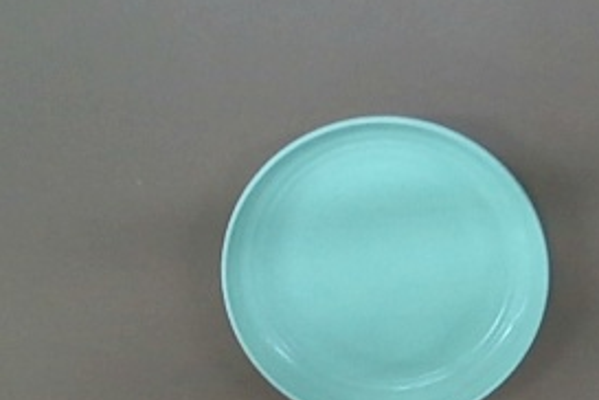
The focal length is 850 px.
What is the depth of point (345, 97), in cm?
50.6
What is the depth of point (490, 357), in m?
0.543
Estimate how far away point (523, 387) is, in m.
0.570
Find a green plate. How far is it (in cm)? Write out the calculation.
Position in the image: (387, 267)
Opposite edges: (222, 272), (547, 272)
Span in the image = 547 - 222 = 325 px
Physical span: about 19.7 cm
Depth = focal length * physical span / span in the image = 850 * 19.7 / 325 = 51.5 cm
